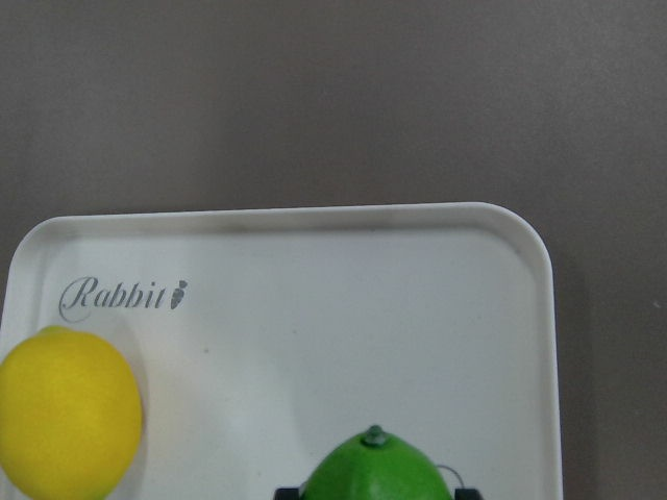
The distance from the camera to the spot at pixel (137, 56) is 32cm.
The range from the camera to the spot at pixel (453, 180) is 25cm.
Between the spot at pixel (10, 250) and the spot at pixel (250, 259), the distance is 17cm.
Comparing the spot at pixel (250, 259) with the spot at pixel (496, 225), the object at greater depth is the spot at pixel (250, 259).
